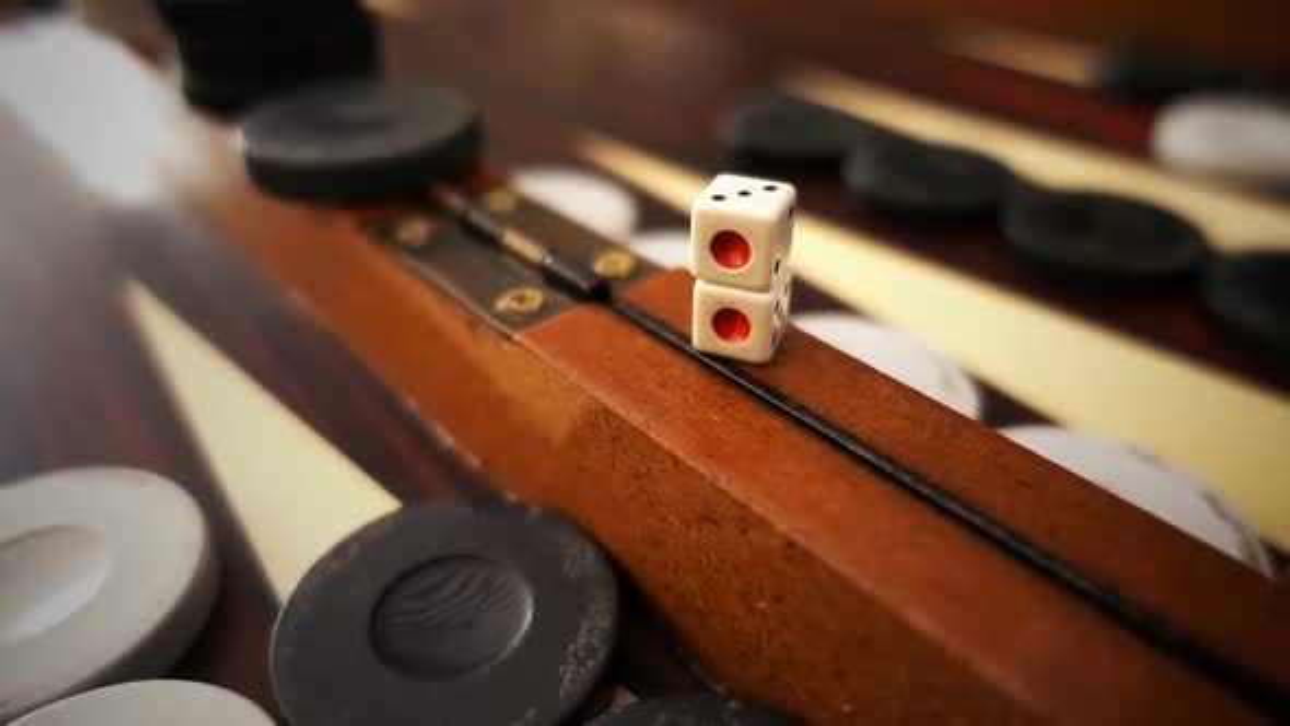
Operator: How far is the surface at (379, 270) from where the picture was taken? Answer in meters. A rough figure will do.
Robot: Approximately 0.14 m.
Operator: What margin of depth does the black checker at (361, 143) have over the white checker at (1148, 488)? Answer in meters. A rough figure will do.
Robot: Approximately 0.03 m.
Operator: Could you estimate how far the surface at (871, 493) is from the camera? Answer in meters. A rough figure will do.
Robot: Approximately 0.09 m.
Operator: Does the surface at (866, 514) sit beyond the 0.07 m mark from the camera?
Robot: Yes.
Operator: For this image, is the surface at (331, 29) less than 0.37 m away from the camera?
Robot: Yes.
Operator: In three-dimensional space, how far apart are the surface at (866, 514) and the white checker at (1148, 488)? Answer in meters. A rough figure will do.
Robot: Approximately 0.04 m.
